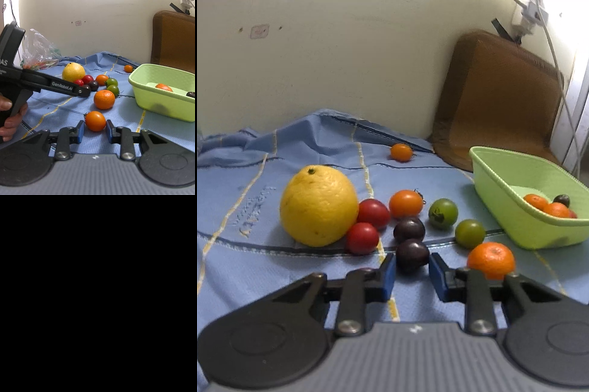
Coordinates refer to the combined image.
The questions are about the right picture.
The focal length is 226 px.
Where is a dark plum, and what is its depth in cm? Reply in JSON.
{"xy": [412, 253], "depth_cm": 14.9}
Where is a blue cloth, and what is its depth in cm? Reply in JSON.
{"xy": [229, 271], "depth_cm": 12.1}
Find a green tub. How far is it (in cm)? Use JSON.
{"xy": [546, 229], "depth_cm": 18.2}
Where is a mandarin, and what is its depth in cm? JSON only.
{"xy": [491, 259], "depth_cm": 15.3}
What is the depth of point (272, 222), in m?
0.177
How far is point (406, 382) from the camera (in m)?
0.040
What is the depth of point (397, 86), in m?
0.364
